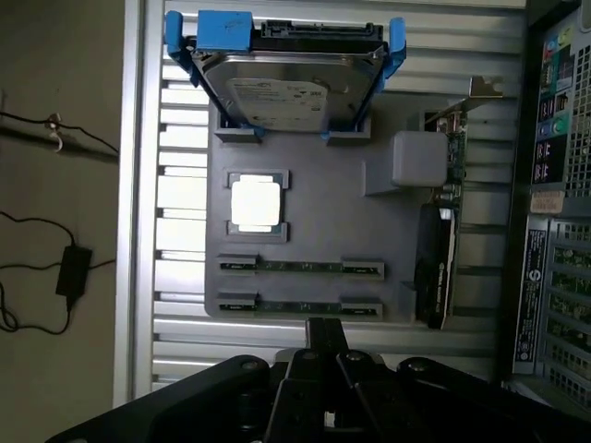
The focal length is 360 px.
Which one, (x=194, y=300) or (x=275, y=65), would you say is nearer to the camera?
(x=275, y=65)

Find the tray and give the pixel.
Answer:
(323, 212)

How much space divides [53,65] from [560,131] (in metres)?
1.419

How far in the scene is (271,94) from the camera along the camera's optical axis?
230 millimetres

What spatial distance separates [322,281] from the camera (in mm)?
333

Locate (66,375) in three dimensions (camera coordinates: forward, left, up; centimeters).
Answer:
(121.0, 77.0, -50.4)

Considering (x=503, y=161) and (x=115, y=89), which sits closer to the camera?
(x=503, y=161)

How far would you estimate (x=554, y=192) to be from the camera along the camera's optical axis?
0.932 feet

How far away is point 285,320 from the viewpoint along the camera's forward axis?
0.341m

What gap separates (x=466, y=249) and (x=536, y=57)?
17.5 cm

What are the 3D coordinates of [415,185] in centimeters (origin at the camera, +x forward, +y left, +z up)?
(19.5, -6.5, 2.1)

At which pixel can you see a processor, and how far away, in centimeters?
(256, 204), 31.9 centimeters

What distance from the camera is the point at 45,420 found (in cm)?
122.4

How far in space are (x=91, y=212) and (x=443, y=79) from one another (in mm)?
1162

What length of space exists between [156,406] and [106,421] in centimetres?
1.0

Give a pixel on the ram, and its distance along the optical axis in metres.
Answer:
(300,307), 0.336 metres

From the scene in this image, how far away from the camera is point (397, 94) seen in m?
0.331

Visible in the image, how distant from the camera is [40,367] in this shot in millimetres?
1212

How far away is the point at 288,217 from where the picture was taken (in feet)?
1.087

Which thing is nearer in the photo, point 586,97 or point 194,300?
point 586,97
